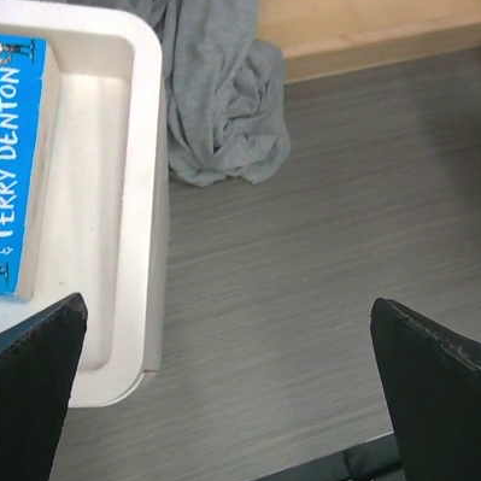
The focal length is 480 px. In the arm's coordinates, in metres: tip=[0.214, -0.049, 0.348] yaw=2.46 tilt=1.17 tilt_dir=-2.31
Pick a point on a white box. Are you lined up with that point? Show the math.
White box: pixel (104, 238)
Spot straight below the gripper: (192, 359)
Offset right in the picture ≈ -0.055 m
Offset up in the picture ≈ 0.048 m
Picture right, in the arm's axes = (cos(yaw), sin(yaw)) = (cos(2.46), sin(2.46)) = (-0.777, 0.630)
Picture up, in the arm's axes = (-sin(yaw), cos(yaw)) = (-0.630, -0.777)
Move = offset right * picture right + offset up * picture up = -0.055 * (-0.777, 0.630) + 0.048 * (-0.630, -0.777) = (0.012, -0.072) m
New position = tip + move = (0.214, -0.049) + (0.012, -0.072) = (0.226, -0.121) m
Length of the move = sqrt(0.012^2 + (-0.072)^2) = 0.073 m
Lined up (within 0.02 m)? 0.073 >= 0.02, so no
